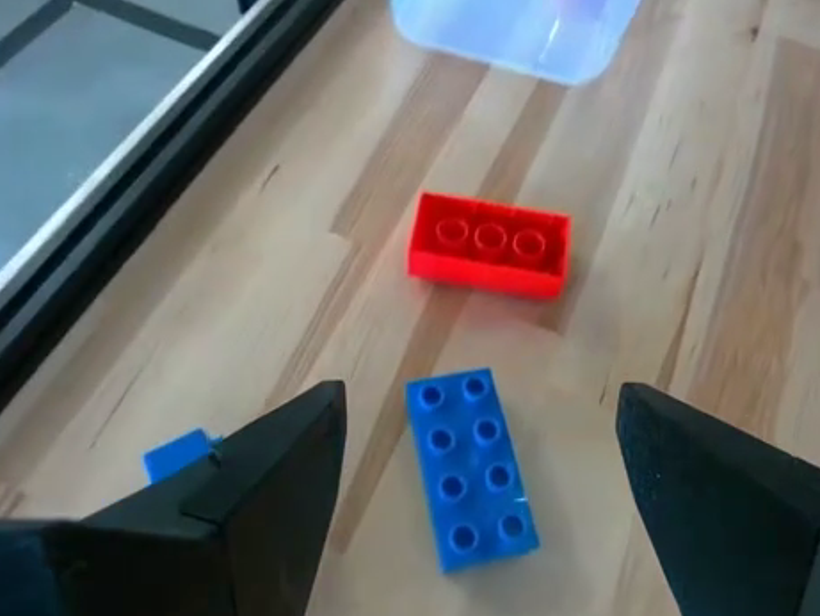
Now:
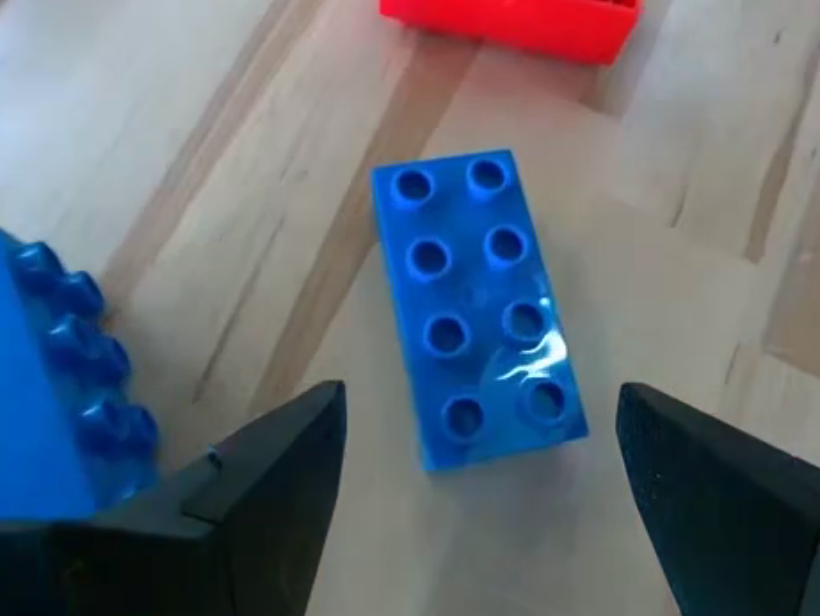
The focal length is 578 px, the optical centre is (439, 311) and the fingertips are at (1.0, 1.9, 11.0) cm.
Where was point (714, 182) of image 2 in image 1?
[627, 372]
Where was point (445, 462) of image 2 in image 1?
[452, 566]
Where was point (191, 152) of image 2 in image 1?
[294, 364]
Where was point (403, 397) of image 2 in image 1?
[426, 531]
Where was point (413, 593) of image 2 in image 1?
out of view
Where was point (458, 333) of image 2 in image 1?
[459, 486]
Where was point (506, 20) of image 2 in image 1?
[485, 282]
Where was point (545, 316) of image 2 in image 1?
[511, 473]
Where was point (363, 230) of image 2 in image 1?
[399, 417]
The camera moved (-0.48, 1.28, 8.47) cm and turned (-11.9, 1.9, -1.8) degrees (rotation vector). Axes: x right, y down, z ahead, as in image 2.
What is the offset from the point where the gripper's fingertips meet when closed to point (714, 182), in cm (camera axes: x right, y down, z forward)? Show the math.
Same point in image 1: (627, 372)
Lens distortion: small
Without the rotation = (627, 372) rotated by (11.9, -1.9, 1.8) degrees = (606, 257)
Shift in x = 606 - 714 = -108 px
Pixels from centre = 606 - 439 = 167 px
Depth = (focal length * move right - pixels from centre * move ahead) / shift = (578 * (-0.48) - 167 * 8.47) / (-108) = (-277.44 - 1414.49) / (-108) = -1691.93 / (-108) = 15.7 cm
Right of the camera = (x - centre x) * depth / focal length = (714 - 439) * 15.7 / 578 = 7.5 cm
Down from the camera = (y - centre y) * depth / focal length = (182 - 311) * 15.7 / 578 = -3.5 cm
From the fingertips = (right, down, depth) - fingertips = (7.5, -3.5, 15.7) - (1.0, 1.9, 11.0) = (6.5, -5.4, 4.7) cm
Between the fingers? no
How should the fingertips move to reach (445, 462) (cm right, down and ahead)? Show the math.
Same point in image 1: (452, 566)
Lens distortion: small
Without the rotation = (452, 566) rotated by (11.9, -1.9, 1.8) degrees = (427, 433)
Shift in y = 433 - 462 = -29 px
Pixels from centre = 433 - 311 = 122 px
Depth = (focal length * move down - pixels from centre * move ahead) / shift = (578 * 1.28 - 122 * 8.47) / (-29) = (739.84 - 1033.34) / (-29) = -293.5 / (-29) = 10.1 cm
Right of the camera = (x - centre x) * depth / focal length = (445 - 439) * 10.1 / 578 = 0.1 cm
Down from the camera = (y - centre y) * depth / focal length = (462 - 311) * 10.1 / 578 = 2.6 cm
From the fingertips = (right, down, depth) - fingertips = (0.1, 2.6, 10.1) - (1.0, 1.9, 11.0) = (-0.9, 0.7, -0.9) cm
Between the fingers? yes
